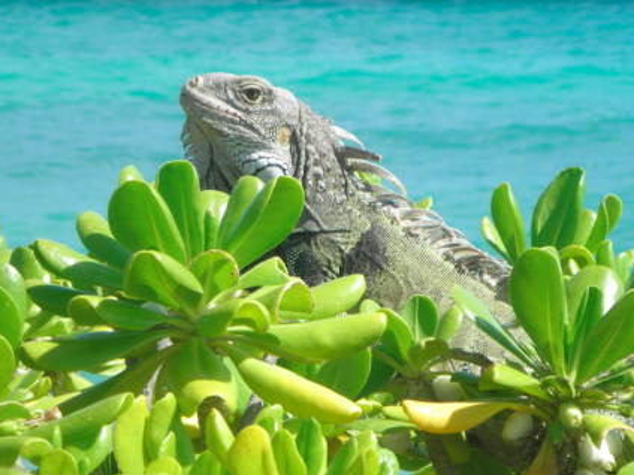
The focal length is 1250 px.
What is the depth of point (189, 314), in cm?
82.4
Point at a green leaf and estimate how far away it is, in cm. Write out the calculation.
Position in the image: (319, 338)
Edges: (234, 332), (383, 329)
Size in the image = sqrt((383 - 234)**2 + (332 - 329)**2) = 149 px
Real size ~ 9.5 cm
Distance = focal length * real size / size in the image = 1250 * 9.5 / 149 = 79.7 cm
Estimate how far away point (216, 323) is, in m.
0.787
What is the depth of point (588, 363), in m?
0.821
